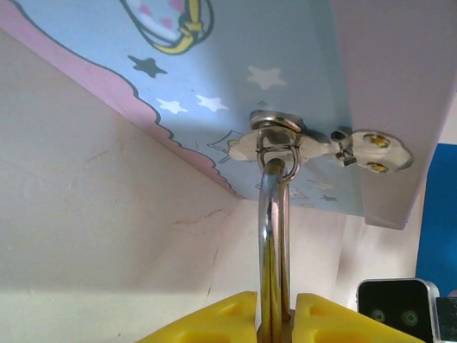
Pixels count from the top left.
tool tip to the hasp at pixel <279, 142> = 1.9 inches
